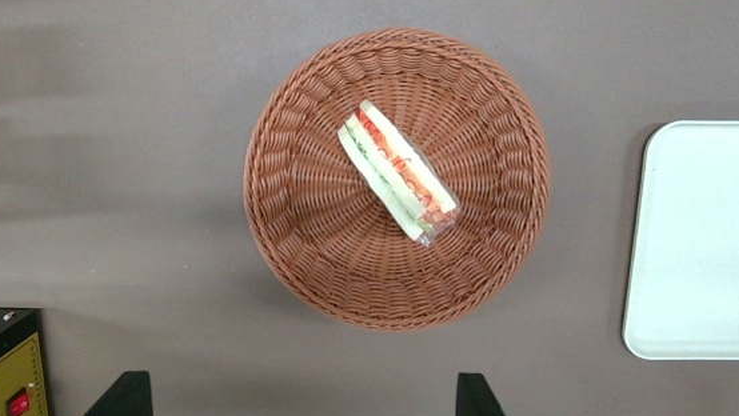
The planar move that aligns the end effector with the sandwich is 6.0 cm to the right and 4.1 cm up.
The side-to-side move that centers the gripper on the reddish-brown wicker basket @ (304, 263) is 2.9 cm to the left.
